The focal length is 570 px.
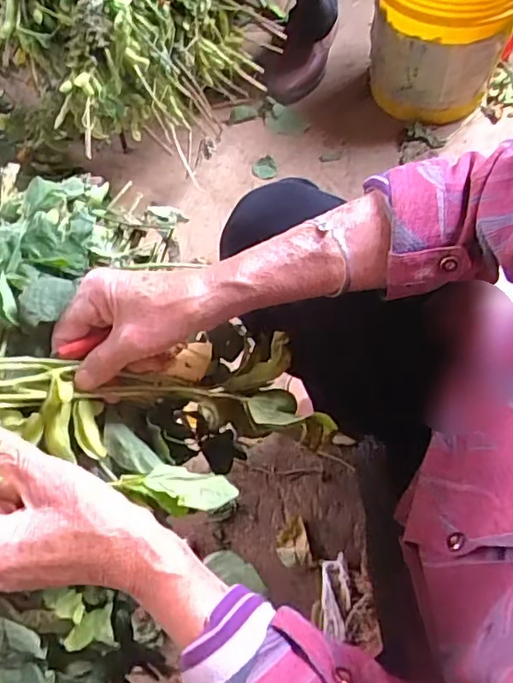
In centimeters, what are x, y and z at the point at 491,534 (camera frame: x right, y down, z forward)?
(13.0, 10.7, 32.4)

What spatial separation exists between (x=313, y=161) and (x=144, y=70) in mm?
351

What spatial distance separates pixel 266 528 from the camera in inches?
28.37

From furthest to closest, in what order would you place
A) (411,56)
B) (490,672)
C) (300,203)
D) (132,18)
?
(411,56) > (132,18) > (300,203) > (490,672)

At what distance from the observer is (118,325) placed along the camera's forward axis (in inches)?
14.27

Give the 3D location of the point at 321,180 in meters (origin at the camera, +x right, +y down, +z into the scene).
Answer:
(0.112, -0.276, 0.958)

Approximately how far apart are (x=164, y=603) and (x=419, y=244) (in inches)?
10.39

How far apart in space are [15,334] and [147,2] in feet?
1.93

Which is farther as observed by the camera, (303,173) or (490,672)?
(303,173)

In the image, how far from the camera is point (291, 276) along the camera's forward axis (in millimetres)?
376

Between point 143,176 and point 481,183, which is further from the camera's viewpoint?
point 143,176

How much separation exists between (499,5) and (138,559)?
0.90m

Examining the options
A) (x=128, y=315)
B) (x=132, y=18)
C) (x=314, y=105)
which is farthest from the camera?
(x=314, y=105)

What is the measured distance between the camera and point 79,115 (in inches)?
30.92

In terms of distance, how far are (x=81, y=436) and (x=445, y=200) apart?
28.9 centimetres

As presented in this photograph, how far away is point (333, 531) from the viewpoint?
72.5 centimetres

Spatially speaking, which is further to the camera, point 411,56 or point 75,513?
point 411,56

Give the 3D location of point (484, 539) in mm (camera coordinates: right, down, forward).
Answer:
(128, 111, 329)

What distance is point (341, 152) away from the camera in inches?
38.72

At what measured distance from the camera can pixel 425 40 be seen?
864mm

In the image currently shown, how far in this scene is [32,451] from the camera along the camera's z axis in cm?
31.6

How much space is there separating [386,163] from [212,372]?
678 millimetres

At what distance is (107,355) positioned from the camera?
369 millimetres
